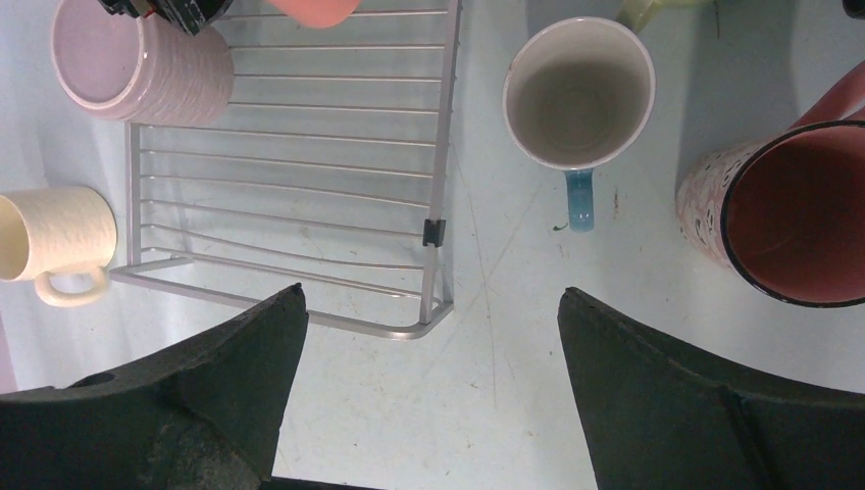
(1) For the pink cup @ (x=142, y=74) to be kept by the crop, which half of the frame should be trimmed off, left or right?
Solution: Right
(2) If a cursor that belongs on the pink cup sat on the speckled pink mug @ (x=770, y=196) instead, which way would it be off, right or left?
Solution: Right
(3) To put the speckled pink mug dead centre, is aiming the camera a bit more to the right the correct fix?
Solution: Yes
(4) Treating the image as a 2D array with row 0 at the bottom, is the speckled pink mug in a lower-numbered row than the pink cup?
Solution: Yes
